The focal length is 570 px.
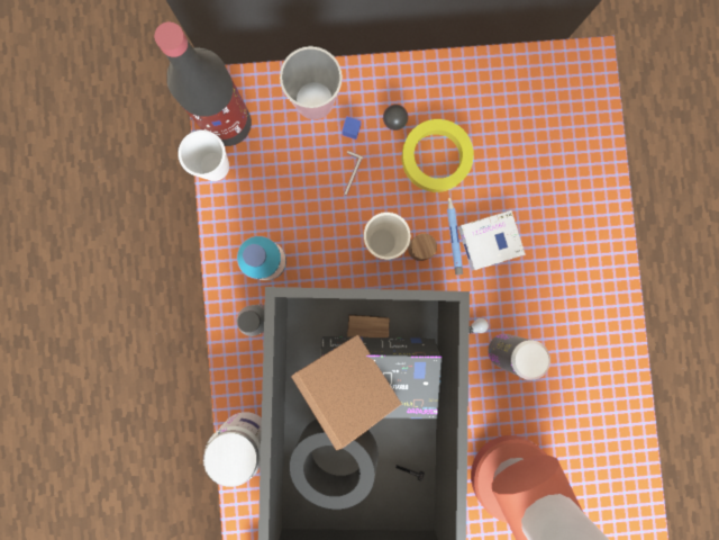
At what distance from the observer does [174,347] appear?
1.553m

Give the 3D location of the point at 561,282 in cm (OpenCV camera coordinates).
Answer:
(32.0, 2.0, 90.2)

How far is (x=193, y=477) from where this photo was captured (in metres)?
1.539

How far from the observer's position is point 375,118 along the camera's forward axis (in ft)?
2.970

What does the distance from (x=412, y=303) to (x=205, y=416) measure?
89.6cm

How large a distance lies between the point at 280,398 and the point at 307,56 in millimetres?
494

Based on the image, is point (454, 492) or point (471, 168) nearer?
point (454, 492)

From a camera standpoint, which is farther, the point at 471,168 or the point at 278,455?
the point at 471,168

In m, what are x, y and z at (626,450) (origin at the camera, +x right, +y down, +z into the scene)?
(0.419, 0.283, 0.894)

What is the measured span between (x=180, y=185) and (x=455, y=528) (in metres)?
1.191

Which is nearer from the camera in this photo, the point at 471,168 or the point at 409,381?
the point at 409,381

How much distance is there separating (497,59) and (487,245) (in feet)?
1.001

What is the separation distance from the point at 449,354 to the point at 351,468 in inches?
9.91

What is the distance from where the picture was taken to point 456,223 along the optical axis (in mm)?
892

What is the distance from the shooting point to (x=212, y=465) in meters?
0.758

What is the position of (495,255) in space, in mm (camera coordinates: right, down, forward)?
(210, -22, 875)

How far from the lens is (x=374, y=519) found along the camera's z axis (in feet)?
2.872

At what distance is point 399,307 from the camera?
890 millimetres

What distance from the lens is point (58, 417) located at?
1536mm

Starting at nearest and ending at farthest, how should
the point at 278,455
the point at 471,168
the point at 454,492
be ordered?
the point at 454,492
the point at 278,455
the point at 471,168

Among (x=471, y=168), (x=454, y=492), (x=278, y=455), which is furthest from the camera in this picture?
(x=471, y=168)

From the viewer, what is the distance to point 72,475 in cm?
153.1

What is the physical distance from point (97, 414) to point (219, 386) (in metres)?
0.849
